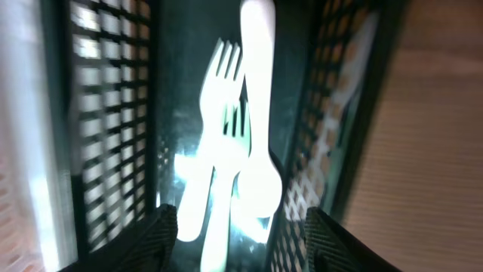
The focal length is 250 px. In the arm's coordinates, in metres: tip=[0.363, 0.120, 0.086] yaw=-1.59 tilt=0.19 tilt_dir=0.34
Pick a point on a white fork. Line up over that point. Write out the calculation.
White fork: at (222, 87)
Spot straight below the gripper: (248, 152)
Offset right in the picture ≈ -0.018 m
Offset up in the picture ≈ 0.047 m
Picture right, in the arm's axes = (cos(yaw), sin(yaw)) = (cos(-1.59), sin(-1.59)) = (-0.019, -1.000)
Picture up, in the arm's axes = (-sin(yaw), cos(yaw)) = (1.000, -0.019)
Move = offset right × picture right + offset up × picture up = -0.018 × (-0.019, -1.000) + 0.047 × (1.000, -0.019) = (0.047, 0.017) m
Target = tip + move = (0.363, 0.120) + (0.047, 0.017) = (0.410, 0.137) m
Length of the move = √(0.047² + 0.017²) = 0.050 m
Already lined up (within 0.02 m)? 0.050 ≥ 0.02, so no
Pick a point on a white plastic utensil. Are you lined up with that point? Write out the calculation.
White plastic utensil: at (259, 177)
Spot straight below the gripper: (248, 152)
Offset right in the picture ≈ 0.008 m
Offset up in the picture ≈ -0.021 m
Picture right, in the arm's axes = (cos(yaw), sin(yaw)) = (cos(-1.59), sin(-1.59)) = (-0.019, -1.000)
Picture up, in the arm's axes = (-sin(yaw), cos(yaw)) = (1.000, -0.019)
Move = offset right × picture right + offset up × picture up = 0.008 × (-0.019, -1.000) + (-0.021) × (1.000, -0.019) = (-0.021, -0.008) m
Target = tip + move = (0.363, 0.120) + (-0.021, -0.008) = (0.342, 0.112) m
Length of the move = √((-0.021)² + (-0.008)²) = 0.022 m
Lined up (within 0.02 m)? 0.022 ≥ 0.02, so no
